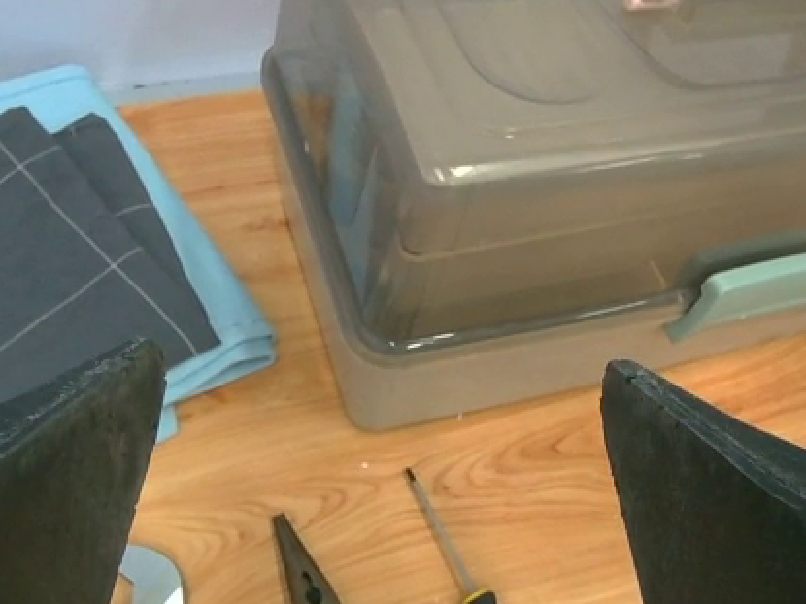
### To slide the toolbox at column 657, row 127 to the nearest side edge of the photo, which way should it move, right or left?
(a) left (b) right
b

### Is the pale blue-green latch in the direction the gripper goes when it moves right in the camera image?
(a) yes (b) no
a

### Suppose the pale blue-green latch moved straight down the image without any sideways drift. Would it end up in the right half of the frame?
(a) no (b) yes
b

